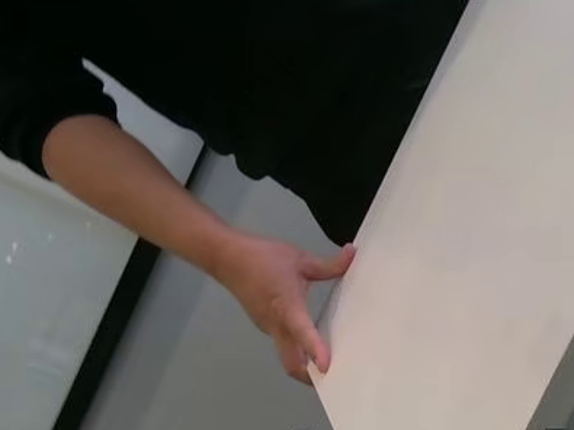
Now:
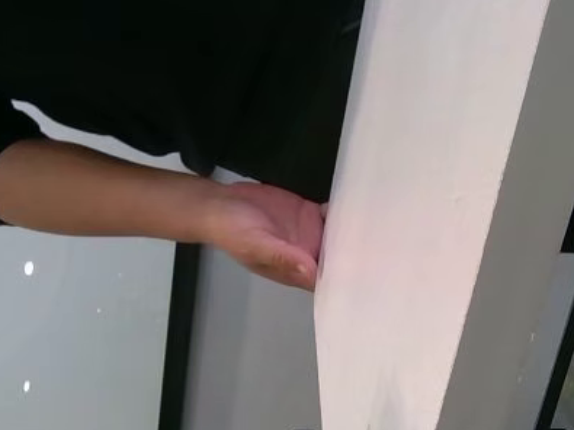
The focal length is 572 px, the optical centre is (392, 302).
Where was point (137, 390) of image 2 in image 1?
[24, 423]
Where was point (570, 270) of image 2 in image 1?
hidden
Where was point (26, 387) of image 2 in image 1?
out of view
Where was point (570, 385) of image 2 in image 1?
out of view
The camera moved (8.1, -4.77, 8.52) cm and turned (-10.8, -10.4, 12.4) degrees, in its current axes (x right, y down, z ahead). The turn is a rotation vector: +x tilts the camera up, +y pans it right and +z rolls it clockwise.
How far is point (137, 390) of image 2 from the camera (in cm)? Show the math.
Match in image 1: (24, 423)
Lens distortion: small
Without the rotation = (24, 423) rotated by (10.8, 10.4, -12.4) degrees = (183, 365)
Disparity in x = 183 − 137 = 46 px
Pixels from centre = 183 − 392 = -209 px
Depth = (focal length × move right − pixels from centre × move ahead) / disparity = (572 × 8.1 − (-209) × 8.52) / 46 = (4633.2 − (-1780.68)) / 46 = 6413.88 / 46 = 139.4 cm
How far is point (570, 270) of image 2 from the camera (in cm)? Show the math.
Match in image 1: hidden, so can't triangulate
Depth ≈ 151.0 cm
